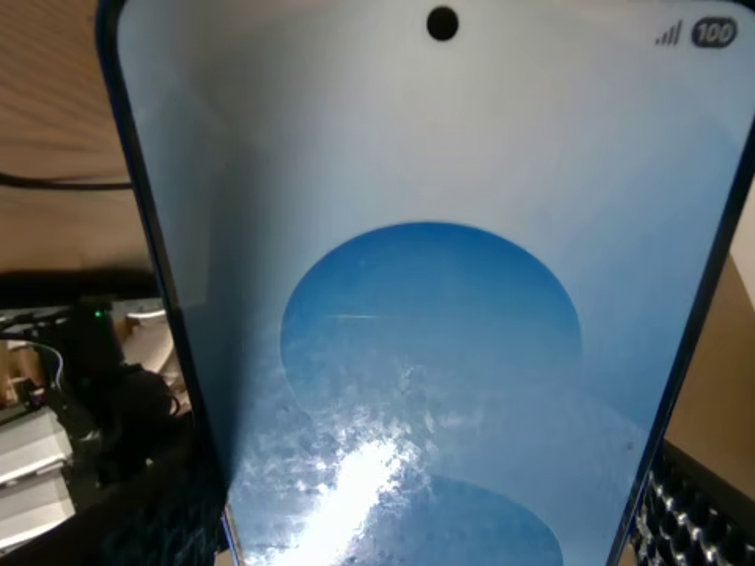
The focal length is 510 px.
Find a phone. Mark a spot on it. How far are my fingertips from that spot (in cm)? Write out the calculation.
Where the fingertips would meet: pixel (424, 464), depth ~ 9.5 cm
Phone: pixel (442, 173), depth ~ 6.2 cm
Ahead = object depth - fingertip depth = 6.2 - 9.5 = -3.3 cm
Right of the fingertips ~ 0.3 cm
Down from the fingertips ~ -4.7 cm
Total distance = sqrt(ahead**2 + right**2 + down**2) = sqrt((-3.3)**2 + 0.3**2 + (-4.7)**2) = 5.8 cm
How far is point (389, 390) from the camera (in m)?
0.076
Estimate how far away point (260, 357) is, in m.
0.074
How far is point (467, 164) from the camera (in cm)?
6.2
